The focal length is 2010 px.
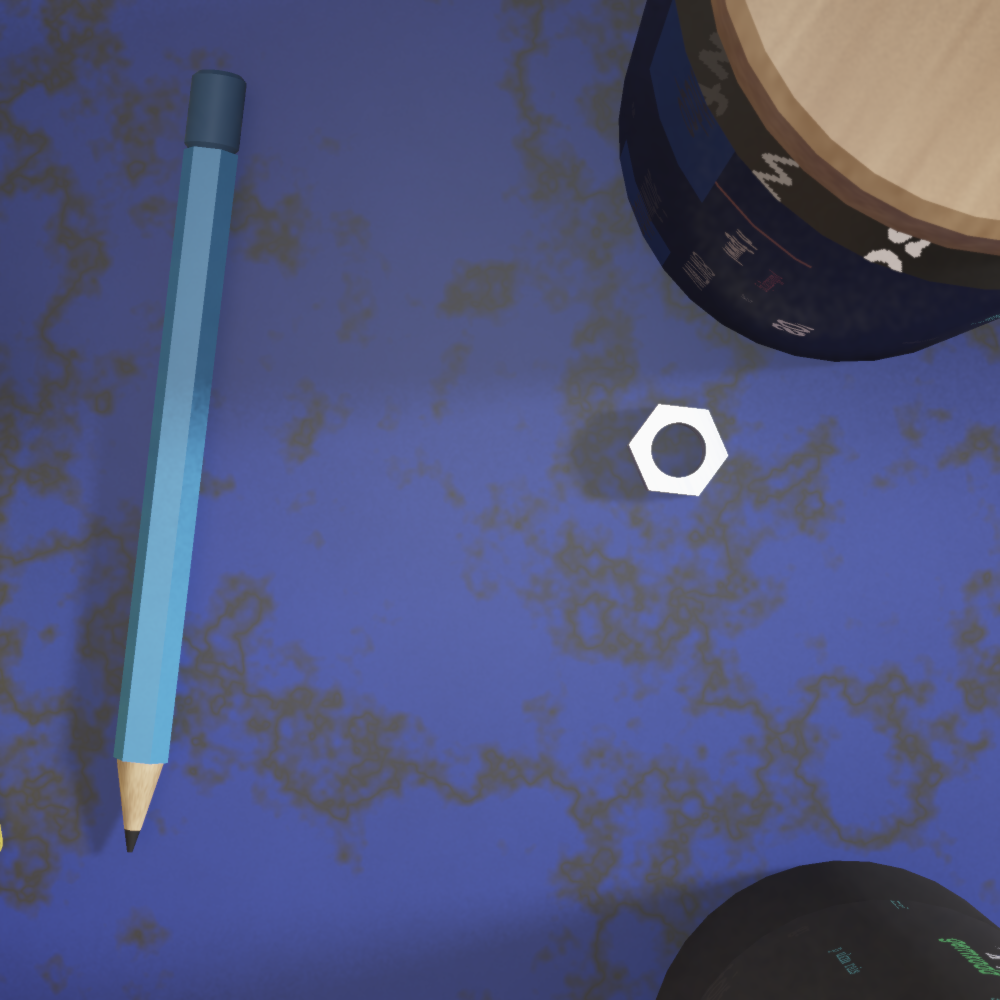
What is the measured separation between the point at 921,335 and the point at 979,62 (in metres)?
0.090

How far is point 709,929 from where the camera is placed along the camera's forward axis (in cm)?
37.2

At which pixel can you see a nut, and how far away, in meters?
(705, 436), 0.374 meters

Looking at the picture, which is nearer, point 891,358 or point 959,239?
point 959,239

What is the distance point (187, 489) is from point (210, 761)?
5.2 cm

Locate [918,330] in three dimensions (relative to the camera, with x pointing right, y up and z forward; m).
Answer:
(0.066, 0.027, 0.316)

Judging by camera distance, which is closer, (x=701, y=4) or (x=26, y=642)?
(x=701, y=4)

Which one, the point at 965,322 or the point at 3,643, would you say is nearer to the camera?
the point at 965,322

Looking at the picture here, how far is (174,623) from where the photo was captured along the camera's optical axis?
0.375 meters

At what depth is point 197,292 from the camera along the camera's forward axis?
14.70 inches

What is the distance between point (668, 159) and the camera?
0.309 metres

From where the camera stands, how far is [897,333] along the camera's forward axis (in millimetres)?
320

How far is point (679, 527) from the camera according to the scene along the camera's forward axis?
1.256 ft

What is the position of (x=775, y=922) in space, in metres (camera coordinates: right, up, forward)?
(0.048, -0.073, 0.347)

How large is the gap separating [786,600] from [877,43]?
16.1 cm

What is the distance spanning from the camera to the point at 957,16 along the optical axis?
0.239m

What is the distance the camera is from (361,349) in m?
0.383

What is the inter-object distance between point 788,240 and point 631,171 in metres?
0.089
